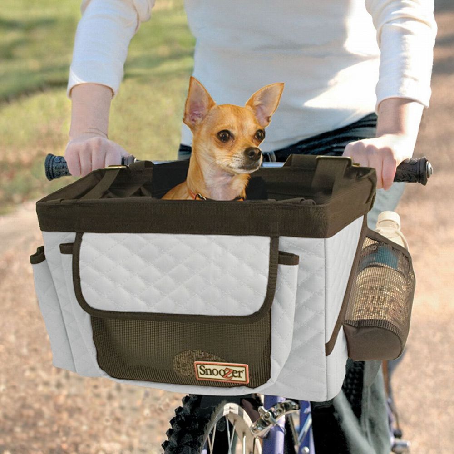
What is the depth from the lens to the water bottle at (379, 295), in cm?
194.7
